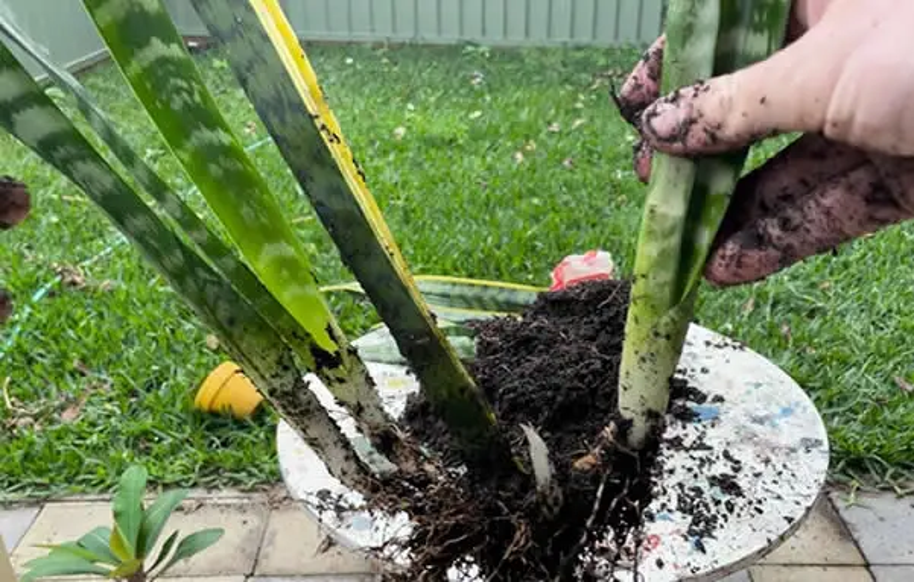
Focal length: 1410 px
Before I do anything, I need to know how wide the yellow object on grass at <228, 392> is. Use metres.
I'd say 0.10 metres.
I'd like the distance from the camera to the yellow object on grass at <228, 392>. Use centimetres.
Roughly 223 centimetres.
